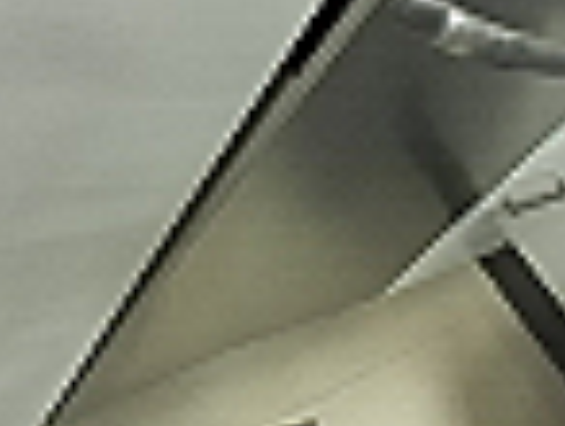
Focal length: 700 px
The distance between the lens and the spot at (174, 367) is 98.7 cm.
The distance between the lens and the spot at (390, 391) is 133.9 cm.
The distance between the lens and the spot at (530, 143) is 99.2 cm.
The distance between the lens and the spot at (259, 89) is 51.8 cm.
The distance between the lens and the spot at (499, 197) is 117.1 cm.
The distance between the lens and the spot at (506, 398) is 146.2 cm.
